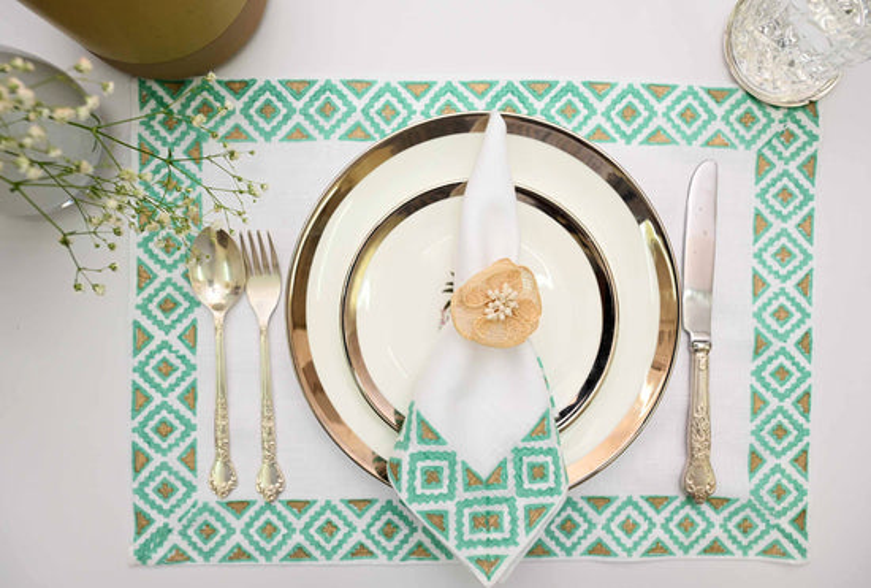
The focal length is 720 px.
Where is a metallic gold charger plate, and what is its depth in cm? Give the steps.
Position in the image: (540, 176)
Opposite edges: (293, 265), (677, 287)
Apparent size = sqrt((677 - 293)^2 + (287 - 265)^2) = 385 px
Physical size: about 26.7 cm
Depth = focal length * physical size / apparent size = 720 * 26.7 / 385 = 49.9 cm
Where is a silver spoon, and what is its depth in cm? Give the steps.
Position in the image: (219, 297)
Opposite edges: (216, 230), (222, 496)
Apparent size = sqrt((222 - 216)^2 + (496 - 230)^2) = 266 px
Physical size: about 18.7 cm
Depth = focal length * physical size / apparent size = 720 * 18.7 / 266 = 50.6 cm
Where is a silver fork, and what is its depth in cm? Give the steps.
Position in the image: (265, 308)
Opposite edges: (258, 232), (271, 501)
Apparent size = sqrt((271 - 258)^2 + (501 - 232)^2) = 269 px
Physical size: about 19.1 cm
Depth = focal length * physical size / apparent size = 720 * 19.1 / 269 = 51.1 cm
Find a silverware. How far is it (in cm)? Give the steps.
Position in the image: (699, 322)
Opposite edges: (699, 503), (702, 164)
Apparent size = sqrt((702 - 699)^2 + (503 - 164)^2) = 339 px
Physical size: about 24.0 cm
Depth = focal length * physical size / apparent size = 720 * 24.0 / 339 = 51.0 cm
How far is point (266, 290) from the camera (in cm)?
50.7
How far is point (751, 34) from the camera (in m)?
0.499
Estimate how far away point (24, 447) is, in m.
0.526
